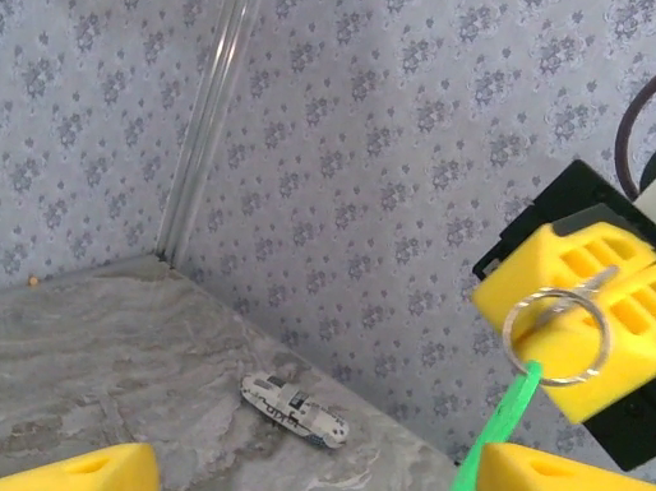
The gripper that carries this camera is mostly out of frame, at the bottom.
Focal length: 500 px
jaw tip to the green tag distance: 59 millimetres
